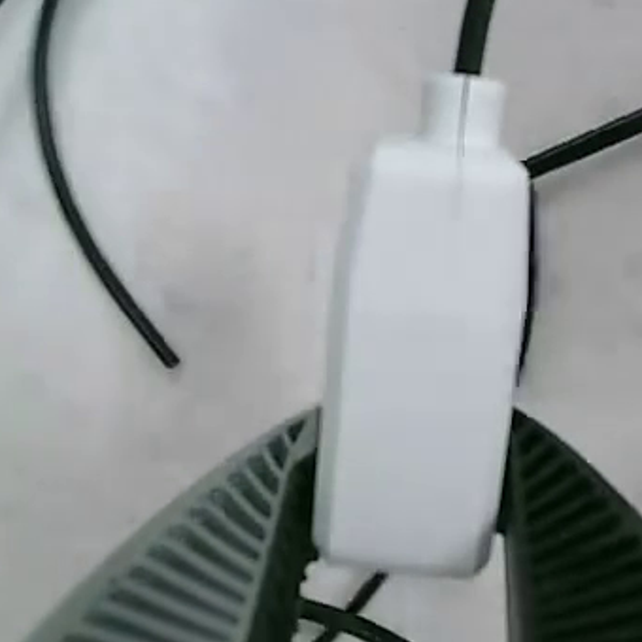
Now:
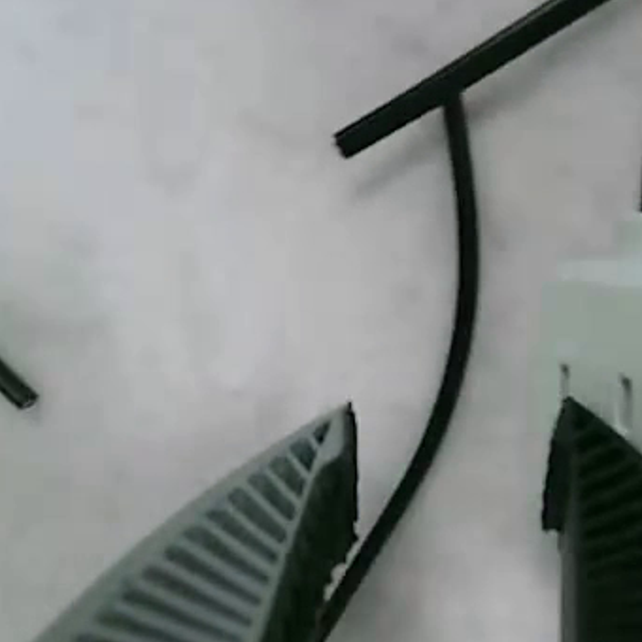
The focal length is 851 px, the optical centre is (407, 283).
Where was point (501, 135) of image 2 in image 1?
[564, 212]
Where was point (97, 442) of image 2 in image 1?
[224, 402]
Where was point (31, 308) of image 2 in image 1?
[191, 295]
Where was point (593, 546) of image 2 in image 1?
on the gripper
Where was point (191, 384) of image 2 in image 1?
[305, 366]
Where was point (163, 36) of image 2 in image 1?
[326, 111]
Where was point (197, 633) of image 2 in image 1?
on the gripper
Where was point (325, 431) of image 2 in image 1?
on the gripper
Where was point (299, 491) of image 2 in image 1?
on the gripper
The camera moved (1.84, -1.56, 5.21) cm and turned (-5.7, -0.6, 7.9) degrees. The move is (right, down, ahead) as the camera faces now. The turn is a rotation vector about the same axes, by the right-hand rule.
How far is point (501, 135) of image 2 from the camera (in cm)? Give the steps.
Same point in image 1: (564, 212)
Lens distortion: small
Corrected for the turn = (564, 212) rotated by (5.7, 0.6, -7.9) degrees = (558, 104)
Parallax in x = 558 − 501 = 57 px
Pixels from centre = 558 − 407 = 151 px
Depth = (focal length × move right − pixels from centre × move ahead) / parallax = (851 × 1.84 − 151 × 5.21) / 57 = (1565.84 − 786.71) / 57 = 779.13 / 57 = 13.7 cm
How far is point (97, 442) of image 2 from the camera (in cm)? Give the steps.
Same point in image 1: (224, 402)
Lens distortion: small
Corrected for the turn = (224, 402) rotated by (5.7, 0.6, -7.9) degrees = (247, 340)
Parallax in x = 247 − 97 = 150 px
Pixels from centre = 247 − 407 = -160 px
Depth = (focal length × move right − pixels from centre × move ahead) / parallax = (851 × 1.84 − (-160) × 5.21) / 150 = (1565.84 − (-833.6)) / 150 = 2399.44 / 150 = 16.0 cm
